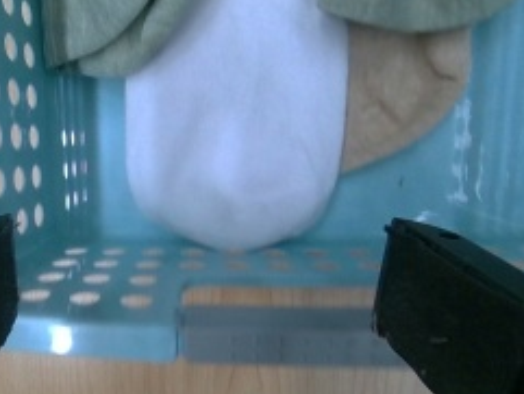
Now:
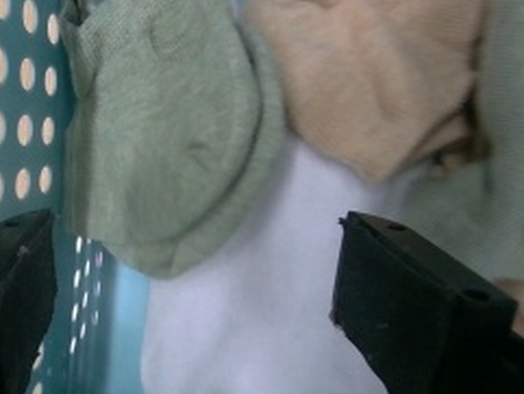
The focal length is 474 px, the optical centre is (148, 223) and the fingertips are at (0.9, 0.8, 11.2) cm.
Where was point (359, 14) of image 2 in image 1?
out of view
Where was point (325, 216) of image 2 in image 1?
[264, 3]
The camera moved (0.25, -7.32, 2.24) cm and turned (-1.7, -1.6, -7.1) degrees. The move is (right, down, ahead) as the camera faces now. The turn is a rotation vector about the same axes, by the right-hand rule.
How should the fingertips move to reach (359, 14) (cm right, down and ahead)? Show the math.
Match in image 1: out of view, so can't triangulate
Estimated depth ≈ 13.3 cm
Right of the camera = (x − centre x) × depth / focal length = (359 − 148) × 13.3 / 474 = 5.9 cm
Down from the camera = (y − centre y) × depth / focal length = (14 − 223) × 13.3 / 474 = -5.9 cm
Offset = (right, down, depth) − fingertips = (5.9, -5.9, 13.3) − (0.9, 0.8, 11.2) = (5.0, -6.7, 2.1) cm
Is that point where the fingertips would close? no
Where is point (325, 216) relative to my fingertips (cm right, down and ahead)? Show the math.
Match in image 1: (264, 3)
Lens distortion: small
With the camera's turn undone = (264, 3) rotated by (1.7, 1.6, 7.1) degrees = (308, 1)
Parallax in y = 1 − 216 = -215 px
Pixels from centre = 1 − 223 = -222 px
Depth = (focal length × move down − pixels from centre × move ahead) / parallax = (474 × (-7.32) − (-222) × 2.24) / (-215) = (-3469.68 − (-497.28)) / (-215) = -2972.4 / (-215) = 13.8 cm
Right of the camera = (x − centre x) × depth / focal length = (325 − 148) × 13.8 / 474 = 5.2 cm
Down from the camera = (y − centre y) × depth / focal length = (216 − 223) × 13.8 / 474 = -0.2 cm
Offset = (right, down, depth) − fingertips = (5.2, -0.2, 13.8) − (0.9, 0.8, 11.2) = (4.3, -1.0, 2.6) cm
Is that point where the fingertips would close? no
